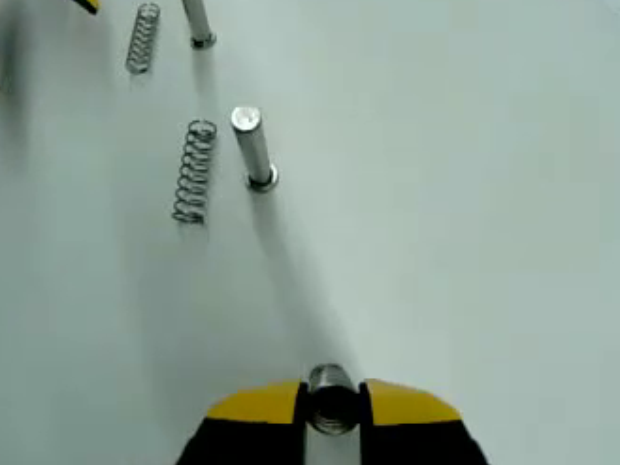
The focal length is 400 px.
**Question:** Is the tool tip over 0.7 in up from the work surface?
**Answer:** yes

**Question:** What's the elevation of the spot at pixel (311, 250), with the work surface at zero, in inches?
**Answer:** 0.0 in

